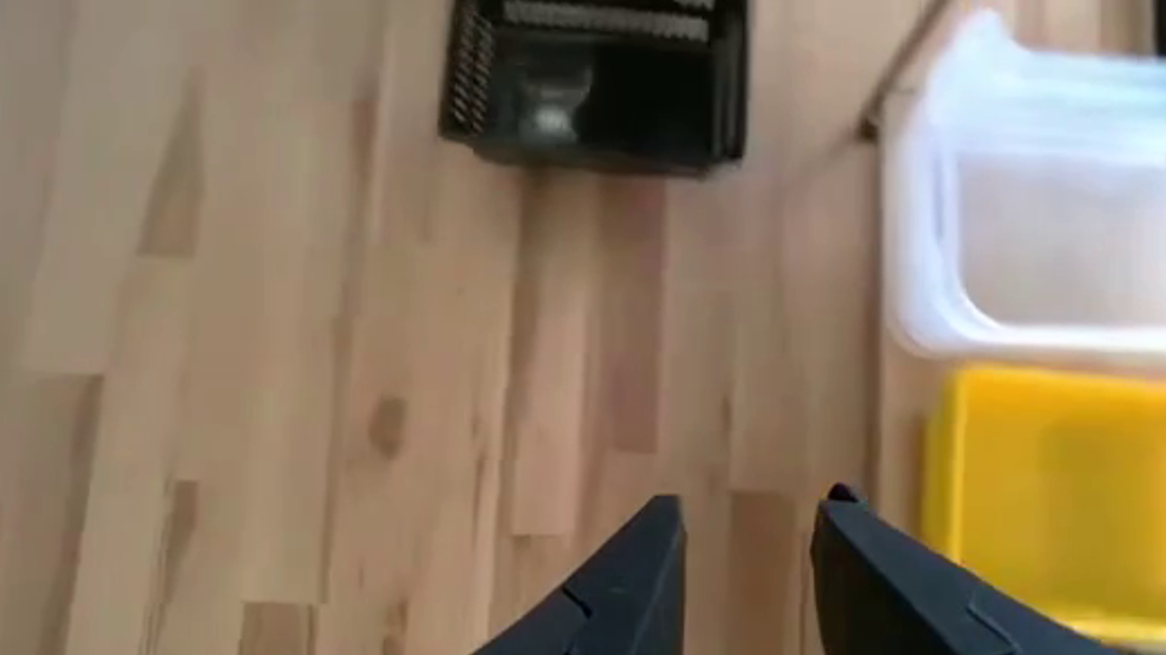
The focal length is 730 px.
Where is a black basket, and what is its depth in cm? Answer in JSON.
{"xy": [593, 81], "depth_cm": 42.3}
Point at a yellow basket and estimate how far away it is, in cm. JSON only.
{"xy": [1106, 476], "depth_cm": 40.4}
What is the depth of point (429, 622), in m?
0.400
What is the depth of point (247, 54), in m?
0.426
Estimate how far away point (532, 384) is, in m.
0.418
